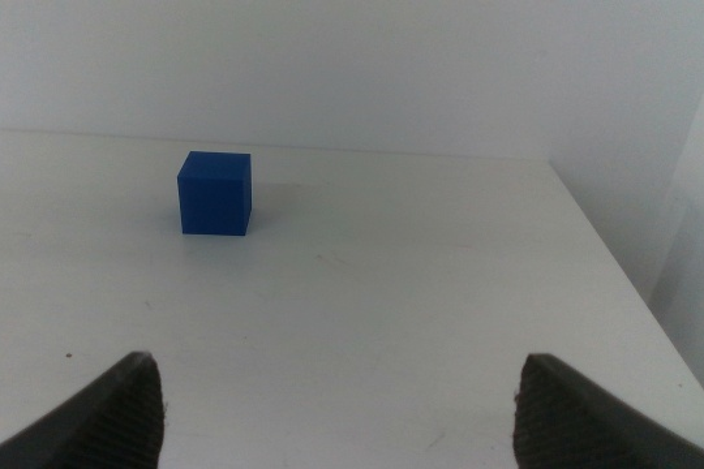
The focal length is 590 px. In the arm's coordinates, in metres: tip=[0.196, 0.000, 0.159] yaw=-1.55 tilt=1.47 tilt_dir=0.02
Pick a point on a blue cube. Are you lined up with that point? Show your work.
Blue cube: pixel (214, 175)
Where the gripper would land if lowered straight down: below the image
Gap right in the image ≈ -0.081 m
Gap up in the image ≈ 0.331 m
Image right, in the arm's axes = (cos(yaw), sin(yaw)) = (cos(-1.55), sin(-1.55)) = (0.021, -1.000)
Image up, in the arm's axes = (-sin(yaw), cos(yaw)) = (1.000, 0.021)
Move = gap right · image right + gap up · image up = -0.081 · (0.021, -1.000) + 0.331 · (1.000, 0.021) = (0.329, 0.088) m
New position = tip + move = (0.196, 0.000) + (0.329, 0.088) = (0.525, 0.088) m
Distance to move = √(0.329² + 0.088²) = 0.341 m
Lined up (within 0.02 m)? 0.341 ≥ 0.02, so no
